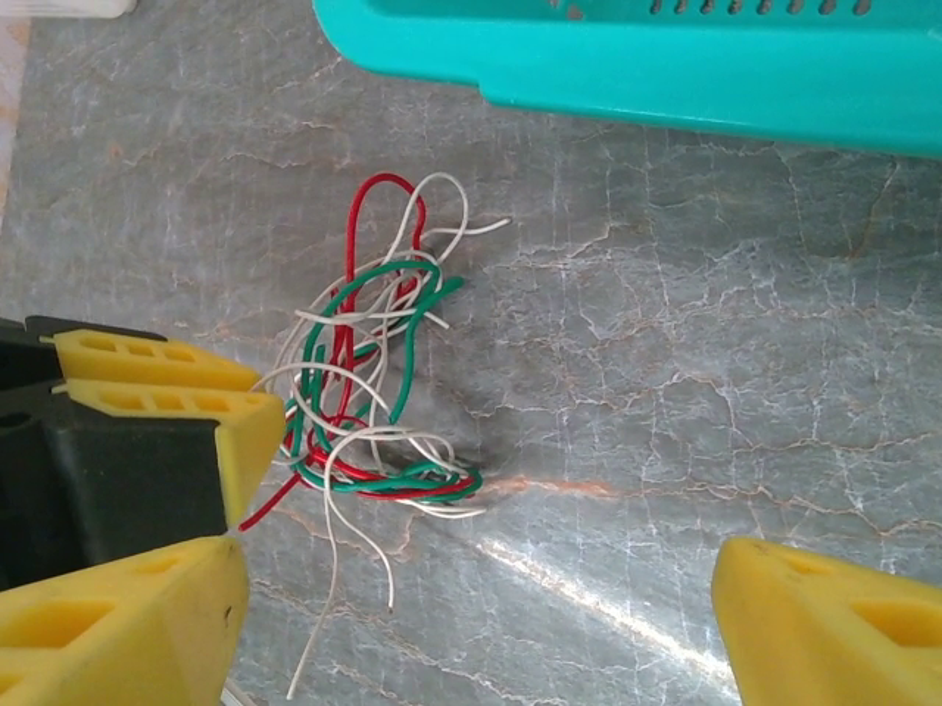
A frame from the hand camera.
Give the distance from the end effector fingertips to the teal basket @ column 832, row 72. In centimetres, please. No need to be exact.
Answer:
about 9 cm
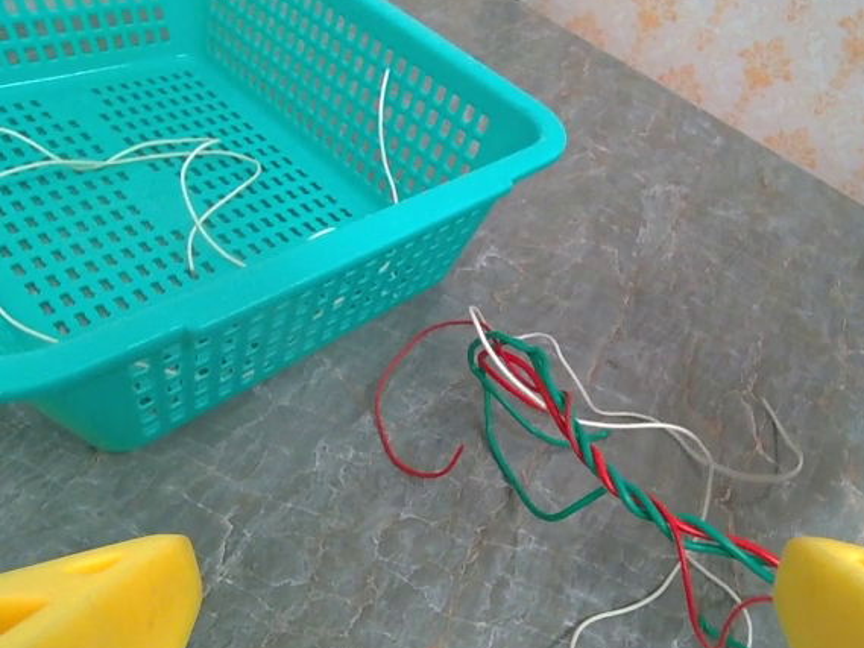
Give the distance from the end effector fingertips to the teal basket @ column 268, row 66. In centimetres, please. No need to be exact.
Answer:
about 40 cm
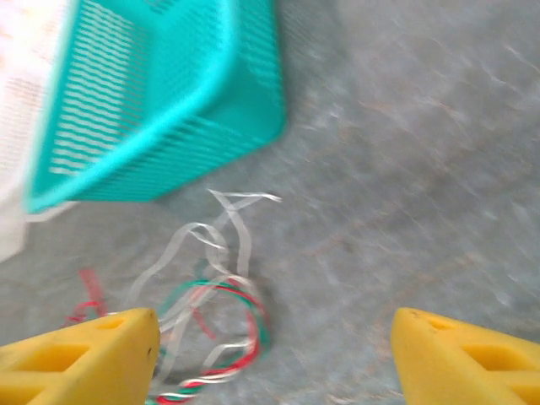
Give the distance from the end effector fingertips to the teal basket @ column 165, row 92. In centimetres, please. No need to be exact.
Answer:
about 38 cm
